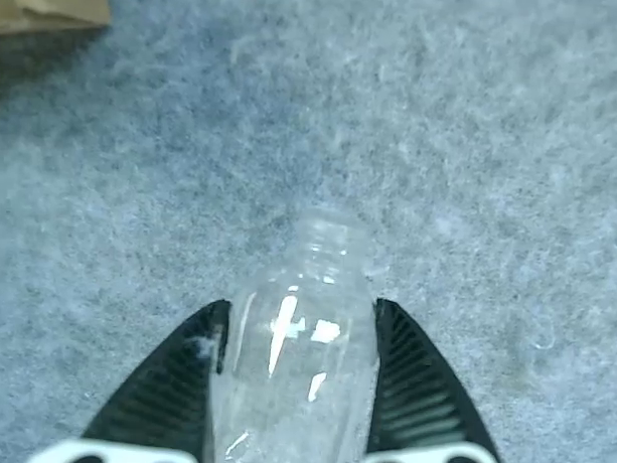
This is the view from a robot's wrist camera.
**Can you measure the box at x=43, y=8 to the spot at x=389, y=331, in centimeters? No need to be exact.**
I'd say 11 cm.

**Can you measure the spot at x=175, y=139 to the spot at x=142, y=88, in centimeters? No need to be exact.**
I'd say 2 cm.

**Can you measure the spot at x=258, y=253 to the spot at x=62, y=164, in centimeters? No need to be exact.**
I'd say 7 cm.

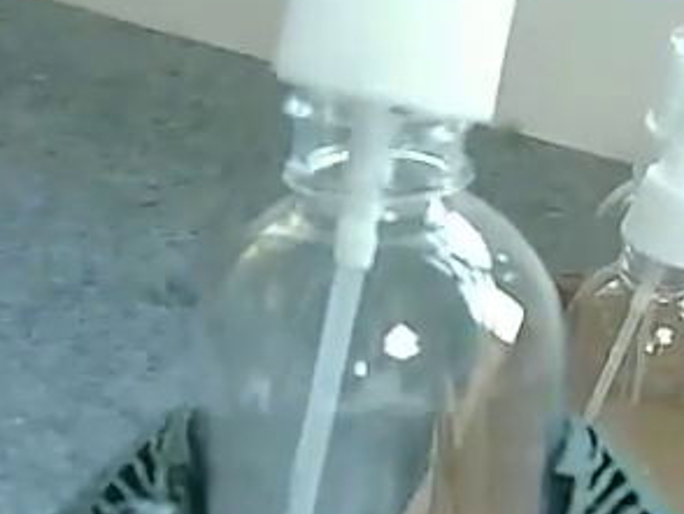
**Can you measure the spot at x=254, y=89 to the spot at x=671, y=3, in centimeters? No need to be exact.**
I'd say 22 cm.

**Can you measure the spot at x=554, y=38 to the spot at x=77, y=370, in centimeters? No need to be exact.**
I'd say 27 cm.

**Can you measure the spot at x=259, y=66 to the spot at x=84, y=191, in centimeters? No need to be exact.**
I'd say 16 cm.

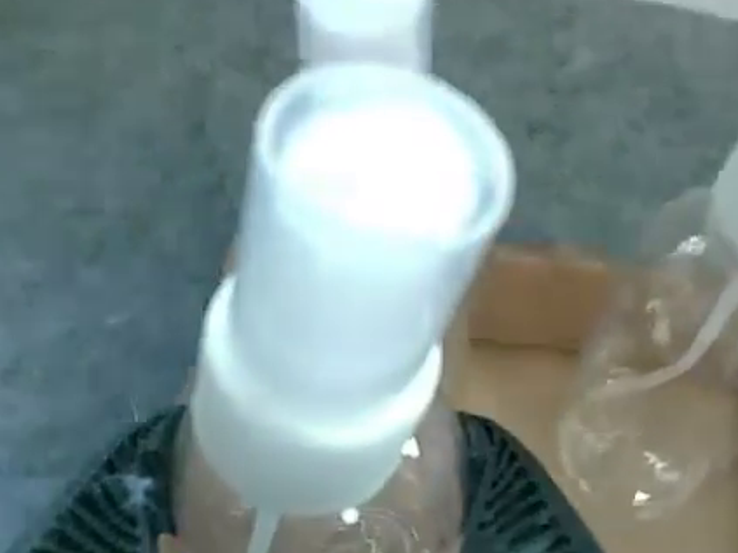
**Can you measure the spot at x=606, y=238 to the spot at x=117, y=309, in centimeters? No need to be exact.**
I'd say 15 cm.

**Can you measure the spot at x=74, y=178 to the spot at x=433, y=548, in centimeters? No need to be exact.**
I'd say 21 cm.

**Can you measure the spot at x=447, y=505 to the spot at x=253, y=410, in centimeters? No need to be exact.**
I'd say 3 cm.

